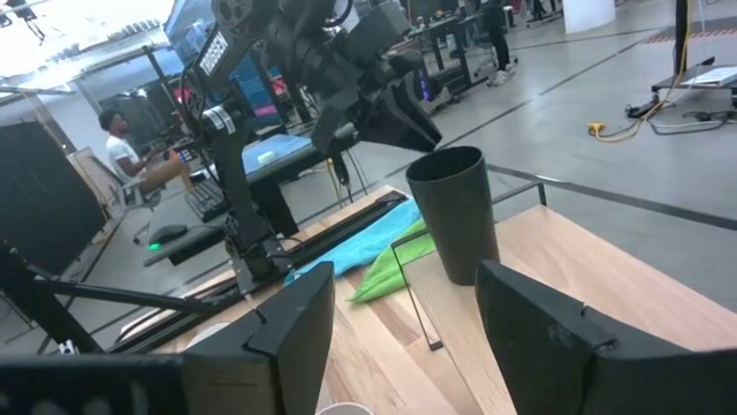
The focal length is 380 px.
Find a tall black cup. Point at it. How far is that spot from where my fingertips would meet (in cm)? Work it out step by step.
Where the fingertips would meet: at (406, 274), depth: about 10.9 cm
Tall black cup: at (464, 209), depth: about 35.3 cm
Forward = object depth - fingertip depth = 35.3 - 10.9 = 24.4 cm
Right of the fingertips: about 7.9 cm
Down from the fingertips: about -2.0 cm
Total distance = sqrt(forward^2 + right^2 + down^2) = sqrt(24.4^2 + 7.9^2 + (-2.0)^2) = 25.7 cm
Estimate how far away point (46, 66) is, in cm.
428.4
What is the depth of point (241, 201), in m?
0.723
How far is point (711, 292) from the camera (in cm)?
139.8
